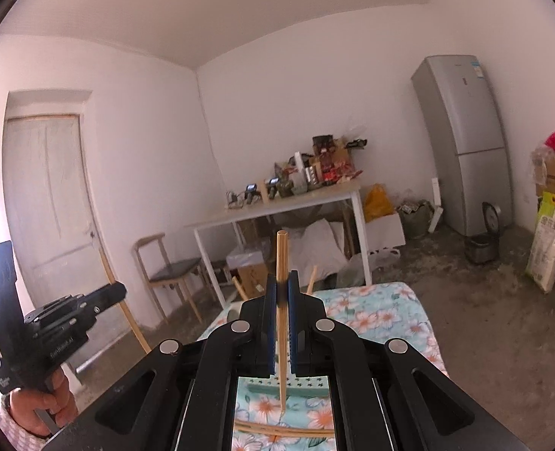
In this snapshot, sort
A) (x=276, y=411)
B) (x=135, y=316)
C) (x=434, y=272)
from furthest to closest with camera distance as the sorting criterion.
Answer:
1. (x=135, y=316)
2. (x=434, y=272)
3. (x=276, y=411)

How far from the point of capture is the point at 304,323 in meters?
0.085

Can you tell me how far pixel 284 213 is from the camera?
2.404 metres

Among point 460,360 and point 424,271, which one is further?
point 424,271

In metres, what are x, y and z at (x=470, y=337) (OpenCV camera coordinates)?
(0.886, 0.524, 0.700)

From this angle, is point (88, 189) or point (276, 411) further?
point (88, 189)

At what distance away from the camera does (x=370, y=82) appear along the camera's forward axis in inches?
77.91

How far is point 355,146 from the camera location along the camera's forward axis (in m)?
2.086

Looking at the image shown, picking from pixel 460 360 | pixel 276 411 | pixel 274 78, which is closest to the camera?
pixel 276 411

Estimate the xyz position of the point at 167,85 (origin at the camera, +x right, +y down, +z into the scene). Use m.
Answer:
(-1.332, -1.663, 2.181)

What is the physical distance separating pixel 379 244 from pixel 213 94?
2.701 m

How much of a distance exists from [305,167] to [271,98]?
1270 mm

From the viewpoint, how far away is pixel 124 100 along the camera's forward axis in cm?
166.2

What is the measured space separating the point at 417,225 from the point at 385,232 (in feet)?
1.248

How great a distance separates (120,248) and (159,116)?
1450 mm

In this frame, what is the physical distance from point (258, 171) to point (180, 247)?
4.059 feet

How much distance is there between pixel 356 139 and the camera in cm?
212.6

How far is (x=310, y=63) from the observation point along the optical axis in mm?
2142

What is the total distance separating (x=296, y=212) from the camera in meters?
2.373

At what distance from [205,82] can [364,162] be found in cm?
234.2

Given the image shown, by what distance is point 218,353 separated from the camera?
0.213 ft

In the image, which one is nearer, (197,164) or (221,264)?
(221,264)

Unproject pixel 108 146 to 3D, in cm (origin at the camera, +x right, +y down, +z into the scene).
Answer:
(-148.1, -68.1, 154.4)
